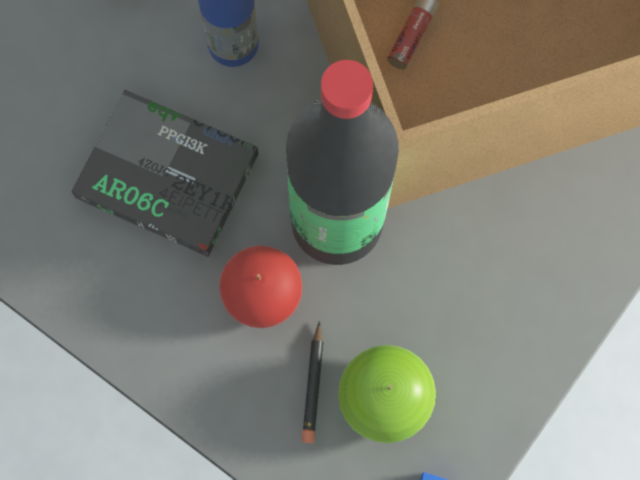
The z-distance from the camera to the pen at (x=313, y=387) is 94 centimeters.
From the camera, the box at (x=165, y=172) is more distant than the bottle at (x=340, y=168) by 20 centimeters.
From the lens, the point at (x=621, y=51) is about 102 centimeters away.
